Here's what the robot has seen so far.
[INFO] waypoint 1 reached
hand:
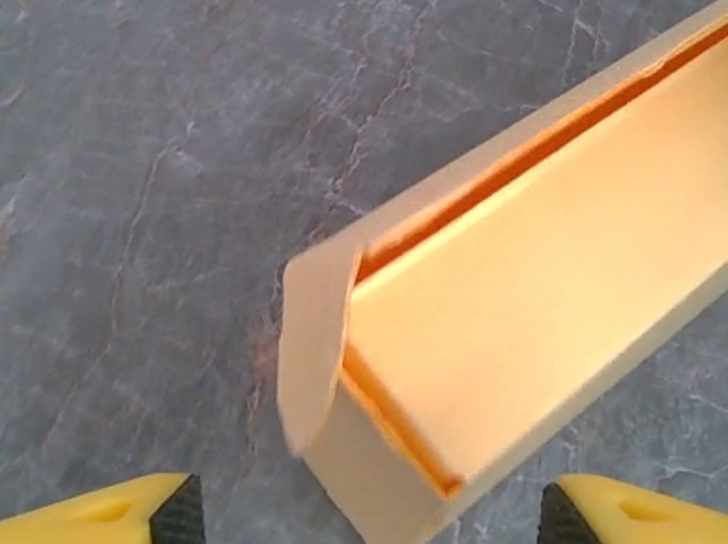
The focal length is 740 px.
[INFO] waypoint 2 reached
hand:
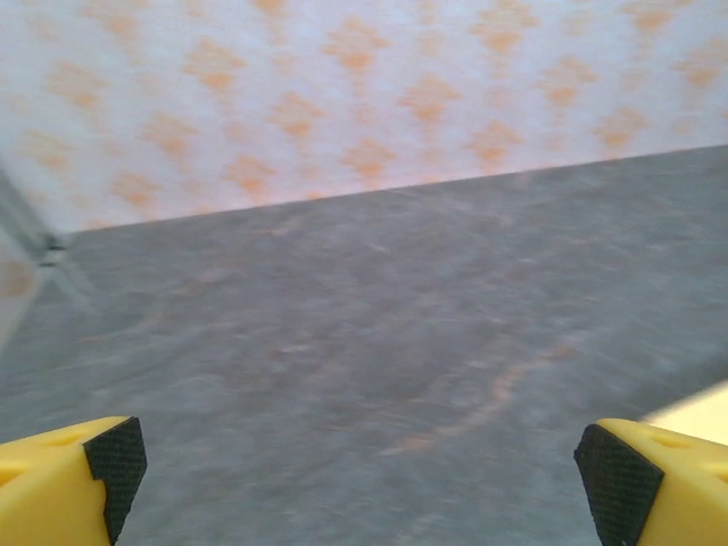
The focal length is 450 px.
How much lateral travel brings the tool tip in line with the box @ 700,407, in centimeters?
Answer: Best guess: 21 cm to the right.
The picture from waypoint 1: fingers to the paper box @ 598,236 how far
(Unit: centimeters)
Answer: Approximately 7 cm.
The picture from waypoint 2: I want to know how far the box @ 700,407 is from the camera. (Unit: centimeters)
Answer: Looks like 27 cm.
